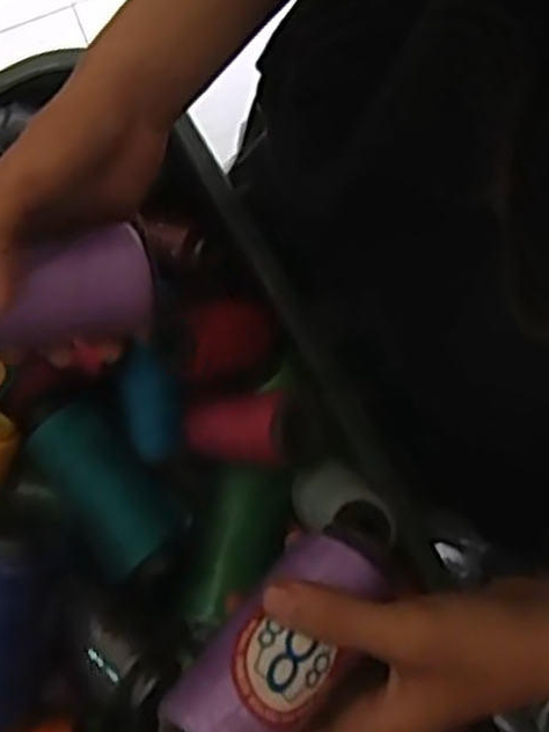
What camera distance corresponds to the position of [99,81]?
382 mm

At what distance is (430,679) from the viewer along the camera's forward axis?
38.7cm

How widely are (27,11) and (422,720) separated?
4.613 ft

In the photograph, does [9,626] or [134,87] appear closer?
[134,87]

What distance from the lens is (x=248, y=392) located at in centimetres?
56.8

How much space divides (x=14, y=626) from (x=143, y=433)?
0.13 m

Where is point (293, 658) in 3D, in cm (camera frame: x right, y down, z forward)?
(0.6, 11.5, 39.0)

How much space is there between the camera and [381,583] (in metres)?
0.41

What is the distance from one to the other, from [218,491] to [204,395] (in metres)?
0.06

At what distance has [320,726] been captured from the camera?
16.00 inches

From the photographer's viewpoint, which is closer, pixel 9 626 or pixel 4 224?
pixel 4 224

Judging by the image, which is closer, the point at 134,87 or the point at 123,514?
the point at 134,87

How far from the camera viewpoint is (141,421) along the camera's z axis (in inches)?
21.31

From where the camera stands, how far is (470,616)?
1.271 ft

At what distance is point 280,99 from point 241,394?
0.643 ft

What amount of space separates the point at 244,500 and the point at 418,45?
337 millimetres

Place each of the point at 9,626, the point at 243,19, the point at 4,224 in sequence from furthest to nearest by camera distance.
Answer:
the point at 9,626
the point at 243,19
the point at 4,224

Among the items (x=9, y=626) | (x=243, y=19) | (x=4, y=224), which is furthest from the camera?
(x=9, y=626)

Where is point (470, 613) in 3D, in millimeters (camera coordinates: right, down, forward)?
(76, 95, 388)

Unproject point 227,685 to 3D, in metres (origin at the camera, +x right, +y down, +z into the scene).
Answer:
(-0.020, 0.125, 0.385)

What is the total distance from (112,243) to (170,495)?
183mm

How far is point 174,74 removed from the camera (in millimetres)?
403

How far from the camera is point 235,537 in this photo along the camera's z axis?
0.56 m
